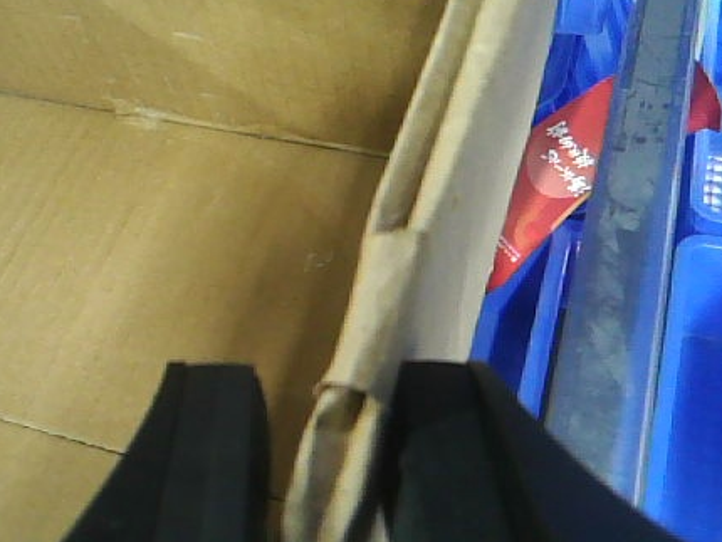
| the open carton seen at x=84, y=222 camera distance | 35.1 cm |
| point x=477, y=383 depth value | 10.6 cm |
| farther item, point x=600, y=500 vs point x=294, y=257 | point x=294, y=257 |
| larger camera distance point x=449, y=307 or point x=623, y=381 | point x=623, y=381 |
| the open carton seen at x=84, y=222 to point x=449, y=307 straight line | 24.4 cm |
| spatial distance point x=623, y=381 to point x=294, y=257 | 13.2 cm |
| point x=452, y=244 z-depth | 12.9 cm |
